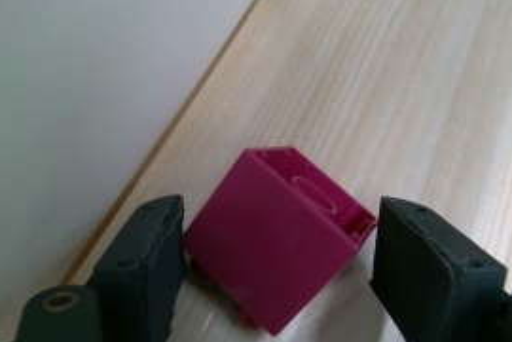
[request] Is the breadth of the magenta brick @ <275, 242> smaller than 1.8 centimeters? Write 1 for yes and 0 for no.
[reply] 0
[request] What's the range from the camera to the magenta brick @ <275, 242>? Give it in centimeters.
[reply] Close to 8.0 centimeters.
